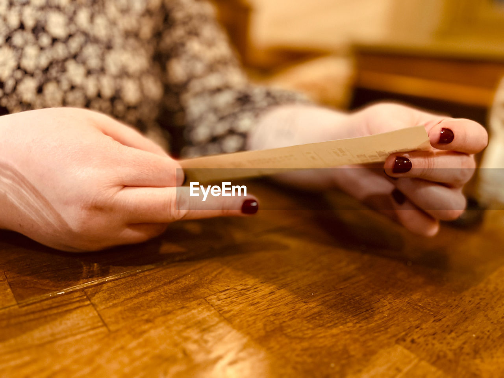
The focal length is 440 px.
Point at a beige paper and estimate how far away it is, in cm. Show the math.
Position in the image: (306, 156)
Edge pixels: (185, 172), (427, 140)
Apparent size = √((427 - 185)² + (172 - 140)²) = 244 px
True size ≈ 13.0 cm
Distance from the camera = focal length · true size / apparent size = 440 · 13.0 / 244 = 23.4 cm
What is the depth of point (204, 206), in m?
0.246
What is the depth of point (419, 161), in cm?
24.4
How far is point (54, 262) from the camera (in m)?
0.241
